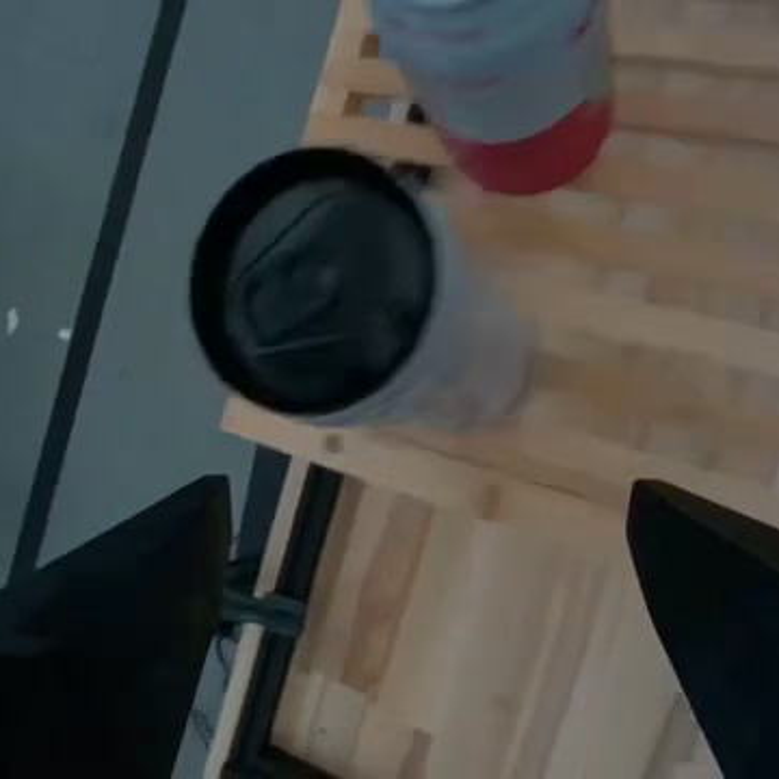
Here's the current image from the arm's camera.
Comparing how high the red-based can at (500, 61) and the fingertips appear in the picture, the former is higher.
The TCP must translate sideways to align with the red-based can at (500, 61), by 20 mm to the right.
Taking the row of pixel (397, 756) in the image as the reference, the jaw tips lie above it.
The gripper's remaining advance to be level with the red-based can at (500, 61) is 106 mm.
